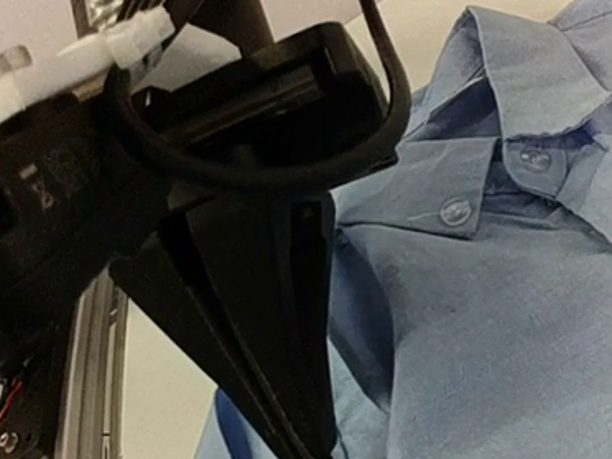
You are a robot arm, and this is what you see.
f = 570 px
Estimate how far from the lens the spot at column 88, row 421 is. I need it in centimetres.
29.8 cm

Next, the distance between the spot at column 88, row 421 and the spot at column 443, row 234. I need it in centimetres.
22.7 cm

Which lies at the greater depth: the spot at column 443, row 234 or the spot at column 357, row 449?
the spot at column 443, row 234

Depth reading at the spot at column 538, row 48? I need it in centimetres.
24.5 cm

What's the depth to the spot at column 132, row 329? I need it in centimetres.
34.0 cm

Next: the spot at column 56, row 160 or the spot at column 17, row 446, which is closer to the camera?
the spot at column 56, row 160

